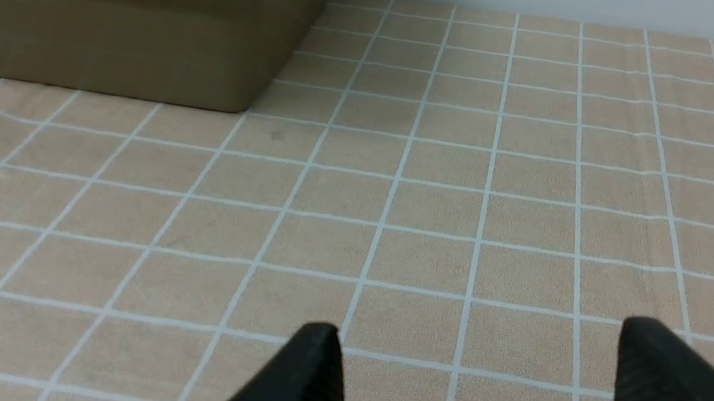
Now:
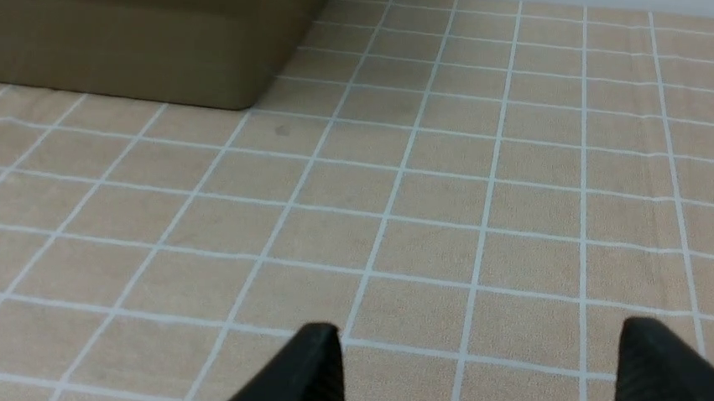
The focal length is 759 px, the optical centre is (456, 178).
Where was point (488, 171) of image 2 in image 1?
[484, 183]
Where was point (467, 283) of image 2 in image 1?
[462, 295]
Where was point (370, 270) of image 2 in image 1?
[364, 278]
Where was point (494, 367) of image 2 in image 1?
[488, 381]
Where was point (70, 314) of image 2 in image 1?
[60, 313]
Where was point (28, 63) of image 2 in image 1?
[22, 57]
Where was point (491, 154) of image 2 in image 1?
[486, 166]
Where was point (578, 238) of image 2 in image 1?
[572, 253]
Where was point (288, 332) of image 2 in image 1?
[281, 339]
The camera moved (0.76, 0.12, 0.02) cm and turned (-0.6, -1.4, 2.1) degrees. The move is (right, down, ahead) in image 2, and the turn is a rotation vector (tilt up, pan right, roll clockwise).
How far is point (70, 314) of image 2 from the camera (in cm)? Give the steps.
In image 1: (60, 313)
Lens distortion: small
With the camera's turn undone = (60, 313) rotated by (0.6, 1.4, -2.1) degrees = (89, 317)
Disparity in x = 89 - 70 = 19 px
Pixels from centre = 89 - 456 = -367 px
Depth = (focal length * move right - pixels from centre * move ahead) / disparity = (759 * 0.76 - (-367) * 0.02) / 19 = (576.84 - (-7.34)) / 19 = 584.18 / 19 = 30.7 cm
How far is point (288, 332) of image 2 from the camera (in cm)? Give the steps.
In image 1: (281, 339)
Lens distortion: small
With the camera's turn undone = (281, 339) rotated by (0.6, 1.4, -2.1) degrees = (307, 336)
Disparity in x = 307 - 288 = 19 px
Pixels from centre = 307 - 456 = -149 px
Depth = (focal length * move right - pixels from centre * move ahead) / disparity = (759 * 0.76 - (-149) * 0.02) / 19 = (576.84 - (-2.98)) / 19 = 579.82 / 19 = 30.5 cm
